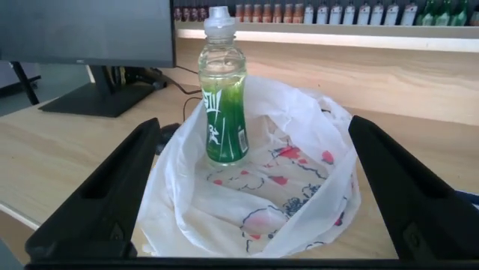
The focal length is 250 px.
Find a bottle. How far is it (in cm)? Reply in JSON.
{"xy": [224, 97], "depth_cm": 33.3}
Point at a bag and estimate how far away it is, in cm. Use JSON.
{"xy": [299, 195], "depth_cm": 34.9}
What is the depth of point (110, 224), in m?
0.075
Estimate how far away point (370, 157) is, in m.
0.104
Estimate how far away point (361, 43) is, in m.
0.417
